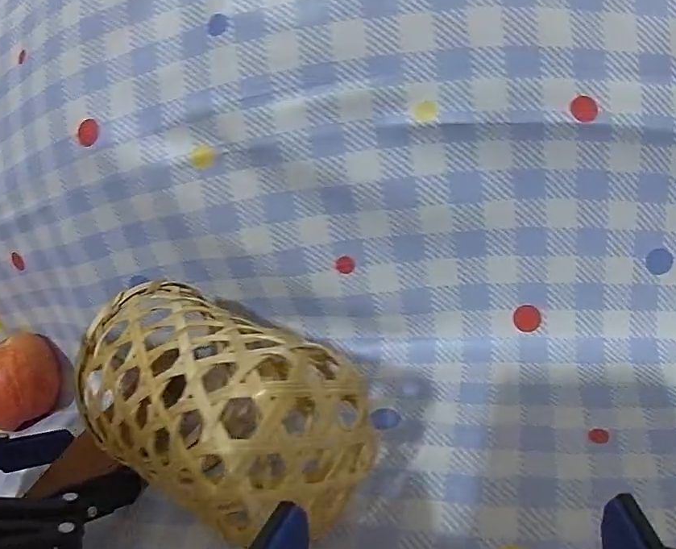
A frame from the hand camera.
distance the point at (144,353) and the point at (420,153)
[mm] 145 mm
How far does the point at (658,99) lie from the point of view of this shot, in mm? 181 mm
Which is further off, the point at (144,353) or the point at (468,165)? the point at (468,165)
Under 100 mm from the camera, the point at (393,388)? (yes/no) no
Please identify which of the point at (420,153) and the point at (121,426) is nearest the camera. the point at (121,426)
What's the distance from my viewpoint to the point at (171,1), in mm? 219 mm
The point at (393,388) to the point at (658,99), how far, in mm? 192 mm
